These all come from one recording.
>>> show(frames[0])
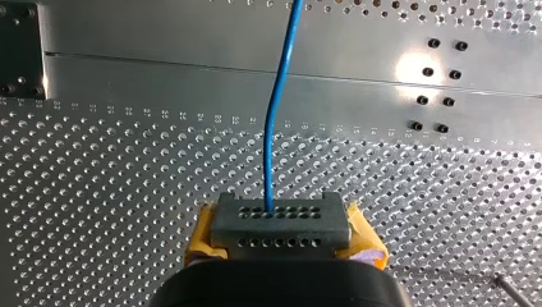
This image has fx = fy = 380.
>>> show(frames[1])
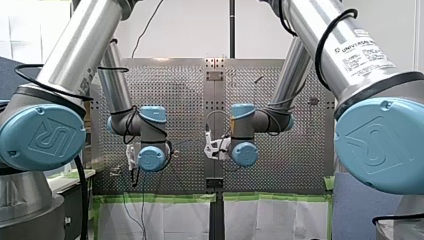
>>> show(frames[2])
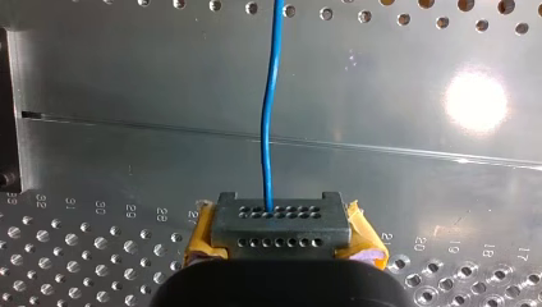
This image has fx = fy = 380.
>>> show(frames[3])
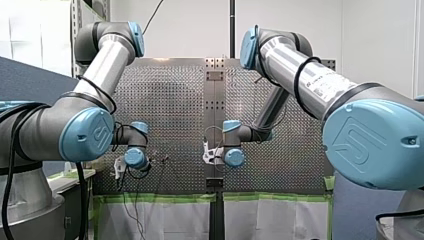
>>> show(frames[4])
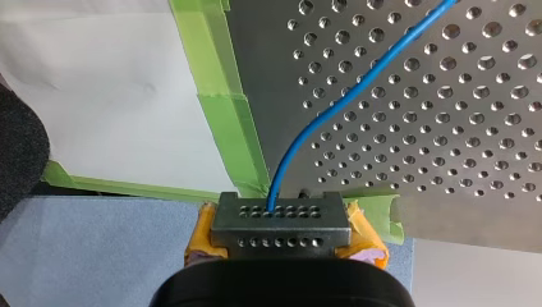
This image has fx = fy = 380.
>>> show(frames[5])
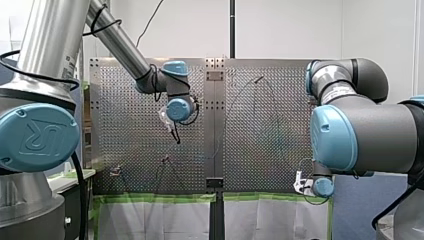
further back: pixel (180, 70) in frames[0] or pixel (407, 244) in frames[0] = pixel (407, 244) in frames[0]
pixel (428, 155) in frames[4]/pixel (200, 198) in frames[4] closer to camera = pixel (428, 155) in frames[4]
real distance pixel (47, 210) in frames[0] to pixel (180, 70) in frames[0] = 24.0 cm
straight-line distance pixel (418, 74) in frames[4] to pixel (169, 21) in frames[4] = 17.1 cm
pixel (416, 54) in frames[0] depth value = 41.7 cm
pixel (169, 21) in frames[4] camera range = 26.9 cm
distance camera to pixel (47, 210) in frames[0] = 47.1 cm
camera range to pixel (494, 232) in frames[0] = 48.5 cm
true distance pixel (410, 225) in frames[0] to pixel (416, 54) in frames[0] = 20.6 cm
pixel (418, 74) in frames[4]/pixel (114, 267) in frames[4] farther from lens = pixel (114, 267) in frames[4]
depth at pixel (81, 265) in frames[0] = 49.5 cm
